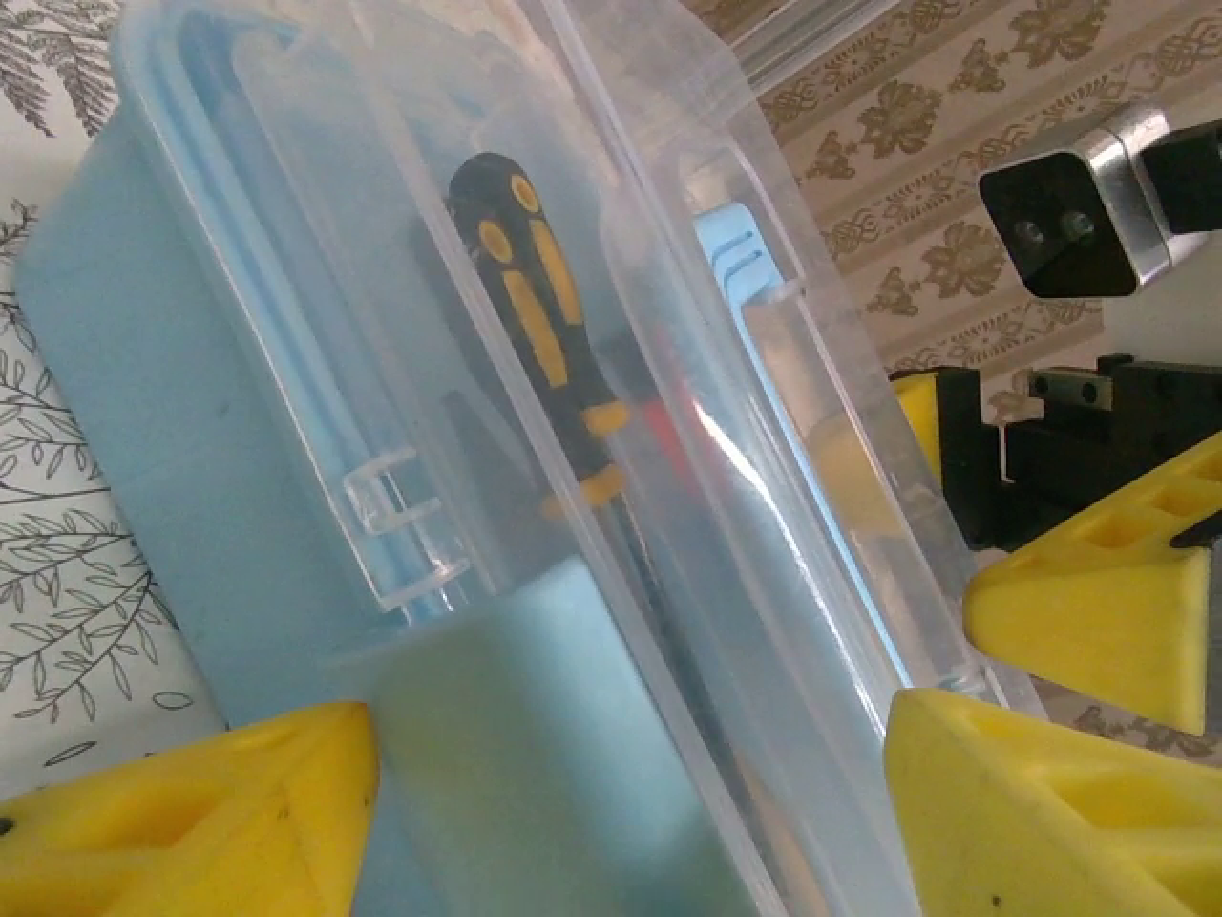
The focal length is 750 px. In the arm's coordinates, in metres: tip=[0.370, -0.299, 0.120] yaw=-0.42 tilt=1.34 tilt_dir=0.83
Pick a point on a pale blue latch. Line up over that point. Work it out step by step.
Pale blue latch: pixel (535, 765)
Where the gripper would land: (631, 731)
Error right in the image ~ -0.005 m
Error up in the image ~ -0.002 m
Image right, in the arm's axes = (cos(yaw), sin(yaw)) = (cos(-0.42), sin(-0.42)) = (0.913, -0.408)
Image up, in the arm's axes = (-sin(yaw), cos(yaw)) = (0.408, 0.913)
Move = error right * image right + error up * image up = -0.005 * (0.913, -0.408) + (-0.002) * (0.408, 0.913) = (-0.005, 0.000) m
Goal = tip + move = (0.370, -0.299) + (-0.005, 0.000) = (0.365, -0.299) m
Distance to move = sqrt((-0.005)**2 + 0.000**2) = 0.005 m
Lined up already (within 0.02 m)? 0.005 < 0.02, so yes
